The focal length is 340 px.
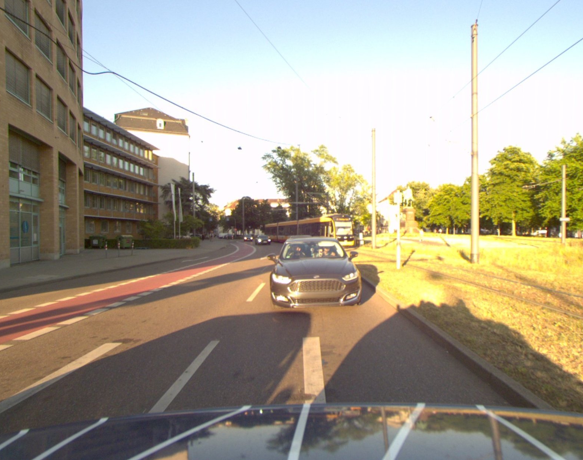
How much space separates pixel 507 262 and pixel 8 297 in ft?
66.0

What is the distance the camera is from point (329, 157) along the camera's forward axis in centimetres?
7146

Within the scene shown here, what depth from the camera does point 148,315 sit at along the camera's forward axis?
7480mm

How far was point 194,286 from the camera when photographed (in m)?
11.5

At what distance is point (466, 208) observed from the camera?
7763 cm

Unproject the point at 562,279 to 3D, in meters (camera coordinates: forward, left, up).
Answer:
(10.95, -9.20, -1.67)

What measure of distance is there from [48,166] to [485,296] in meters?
23.7

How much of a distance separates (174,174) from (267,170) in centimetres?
1760

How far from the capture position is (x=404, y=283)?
10176 millimetres

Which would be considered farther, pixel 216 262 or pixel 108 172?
pixel 108 172

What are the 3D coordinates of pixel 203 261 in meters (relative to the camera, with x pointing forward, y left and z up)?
(22.23, 5.59, -2.09)

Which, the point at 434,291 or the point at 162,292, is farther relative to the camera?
the point at 162,292

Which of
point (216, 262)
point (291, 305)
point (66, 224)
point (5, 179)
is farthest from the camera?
point (66, 224)

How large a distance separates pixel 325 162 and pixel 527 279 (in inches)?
2320

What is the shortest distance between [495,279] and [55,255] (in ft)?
77.0

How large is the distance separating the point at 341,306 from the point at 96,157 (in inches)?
1862

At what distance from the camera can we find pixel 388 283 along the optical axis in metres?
10.1

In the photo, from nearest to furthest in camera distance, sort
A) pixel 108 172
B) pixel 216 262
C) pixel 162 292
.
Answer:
pixel 162 292 → pixel 216 262 → pixel 108 172

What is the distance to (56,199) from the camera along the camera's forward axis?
70.7 ft

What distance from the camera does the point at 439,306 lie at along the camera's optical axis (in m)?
6.90

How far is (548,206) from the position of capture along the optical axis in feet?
158

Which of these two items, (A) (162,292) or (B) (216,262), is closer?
(A) (162,292)

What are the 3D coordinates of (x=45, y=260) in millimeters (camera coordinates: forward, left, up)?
(20851, 14531, -1838)
